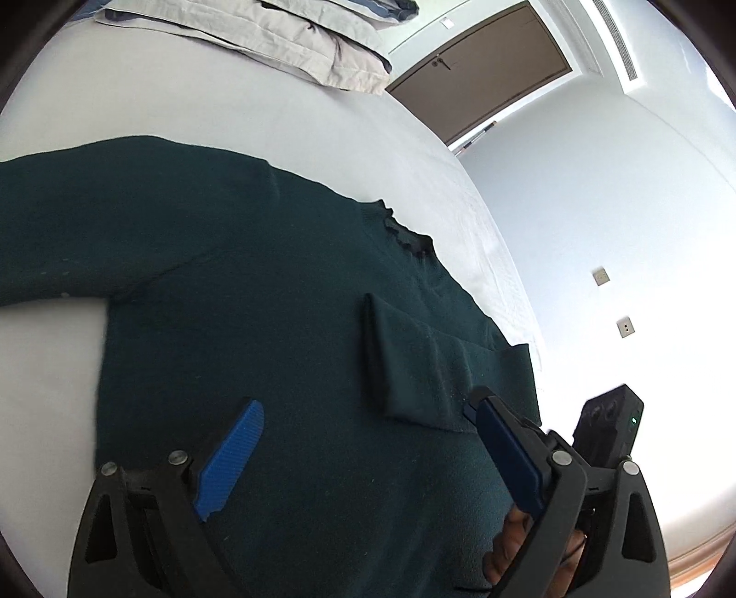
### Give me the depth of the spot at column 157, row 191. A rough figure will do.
14 centimeters

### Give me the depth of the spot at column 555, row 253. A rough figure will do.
141 centimeters

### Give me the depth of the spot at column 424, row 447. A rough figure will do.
22 centimeters

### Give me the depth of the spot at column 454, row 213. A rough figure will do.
64 centimeters

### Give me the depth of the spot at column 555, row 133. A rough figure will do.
145 centimeters

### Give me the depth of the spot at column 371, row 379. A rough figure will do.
21 centimeters

